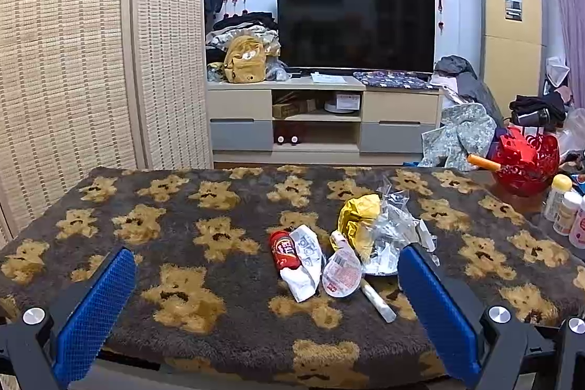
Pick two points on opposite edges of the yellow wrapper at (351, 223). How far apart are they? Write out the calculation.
True span ≈ 5.4 cm
Opposite edges: (337, 220), (371, 228)
Span in the image = √((371 − 337)² + (228 − 220)²) = 35 px
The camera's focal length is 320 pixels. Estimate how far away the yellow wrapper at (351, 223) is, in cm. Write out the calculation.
Depth = focal length × true span ÷ span in the image = 320 × 5.4 ÷ 35 = 49.4 cm
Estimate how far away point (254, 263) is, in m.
0.480
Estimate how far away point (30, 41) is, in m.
0.615
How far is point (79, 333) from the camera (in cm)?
6.8
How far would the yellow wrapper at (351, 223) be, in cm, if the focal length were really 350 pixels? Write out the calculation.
Depth = focal length × true span ÷ span in the image = 350 × 5.4 ÷ 35 = 54.0 cm
